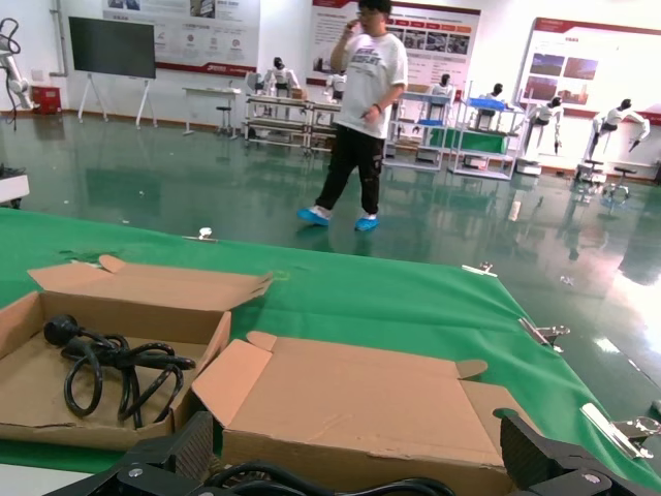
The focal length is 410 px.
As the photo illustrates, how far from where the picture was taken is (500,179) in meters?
6.21

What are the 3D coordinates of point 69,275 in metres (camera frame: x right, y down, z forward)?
(-0.378, 0.035, 0.576)

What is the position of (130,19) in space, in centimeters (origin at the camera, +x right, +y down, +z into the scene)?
(-316.5, -362.9, 626.8)

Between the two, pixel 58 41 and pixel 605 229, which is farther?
pixel 58 41

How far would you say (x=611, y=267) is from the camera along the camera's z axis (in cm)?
345.6

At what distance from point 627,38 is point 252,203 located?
19.500 ft

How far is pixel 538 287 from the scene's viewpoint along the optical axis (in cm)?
287.6

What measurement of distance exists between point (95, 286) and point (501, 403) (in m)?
0.54

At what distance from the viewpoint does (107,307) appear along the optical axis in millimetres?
503

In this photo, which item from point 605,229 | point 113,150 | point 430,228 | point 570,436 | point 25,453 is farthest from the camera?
point 113,150

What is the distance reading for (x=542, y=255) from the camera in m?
3.51

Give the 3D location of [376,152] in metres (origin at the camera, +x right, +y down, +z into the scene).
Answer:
(0.323, -0.725, 2.989)

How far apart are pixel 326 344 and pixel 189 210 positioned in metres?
3.23

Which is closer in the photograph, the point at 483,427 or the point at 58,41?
the point at 483,427

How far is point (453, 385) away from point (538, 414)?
0.10 meters

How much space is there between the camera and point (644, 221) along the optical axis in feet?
16.35

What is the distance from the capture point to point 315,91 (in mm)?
6529

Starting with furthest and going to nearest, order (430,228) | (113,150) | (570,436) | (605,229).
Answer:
(113,150)
(605,229)
(430,228)
(570,436)

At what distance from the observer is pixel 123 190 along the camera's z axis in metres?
3.77

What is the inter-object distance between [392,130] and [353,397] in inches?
247.09

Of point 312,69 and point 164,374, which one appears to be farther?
point 312,69

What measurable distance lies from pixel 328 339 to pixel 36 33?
7.74 metres

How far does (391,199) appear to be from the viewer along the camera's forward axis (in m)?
4.64
